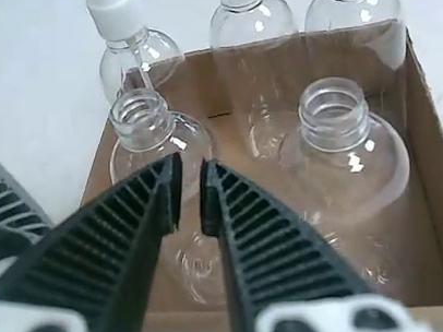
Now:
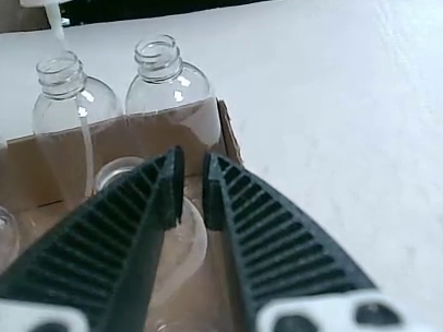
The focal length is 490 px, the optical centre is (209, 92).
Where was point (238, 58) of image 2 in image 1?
out of view
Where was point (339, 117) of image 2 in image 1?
out of view
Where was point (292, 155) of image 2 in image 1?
out of view
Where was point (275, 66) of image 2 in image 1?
out of view
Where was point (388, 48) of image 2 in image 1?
out of view
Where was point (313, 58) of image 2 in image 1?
out of view
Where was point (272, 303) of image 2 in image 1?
on the gripper
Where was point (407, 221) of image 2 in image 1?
out of view
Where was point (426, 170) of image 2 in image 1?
out of view
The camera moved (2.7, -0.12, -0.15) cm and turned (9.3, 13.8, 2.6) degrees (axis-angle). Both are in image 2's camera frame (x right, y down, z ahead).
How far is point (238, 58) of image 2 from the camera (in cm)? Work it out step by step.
In image 1: out of view, so can't triangulate
Estimated depth ~ 42.9 cm
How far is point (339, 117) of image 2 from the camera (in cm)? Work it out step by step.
In image 1: out of view, so can't triangulate
Estimated depth ~ 34.8 cm
